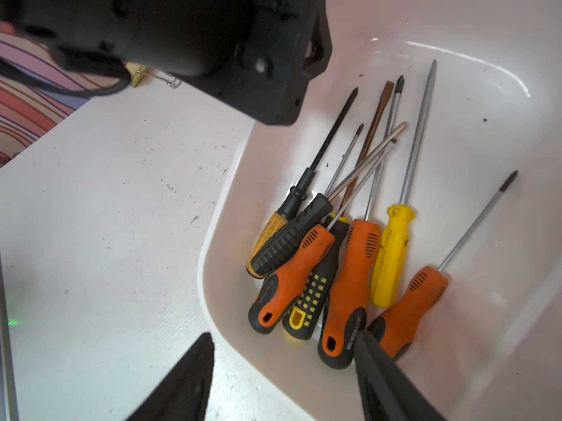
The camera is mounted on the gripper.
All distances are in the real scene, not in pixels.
Q: distance the spot at (194, 164) and the spot at (231, 81)
A: They're about 8.6 inches apart.
Q: Find which of the spot at (348, 336) and the spot at (111, 245) lies farther from the camera.
A: That's the spot at (111, 245).
Q: Is the camera closer to the spot at (194, 164) than to the spot at (500, 144)? Reply YES or NO.
A: NO
Q: From where this photo was taken, how far away is the spot at (246, 160)?
A: The spot at (246, 160) sits about 7.0 inches away.
Q: So how far away from us is the spot at (231, 81) in this picture?
A: Roughly 4.0 inches.
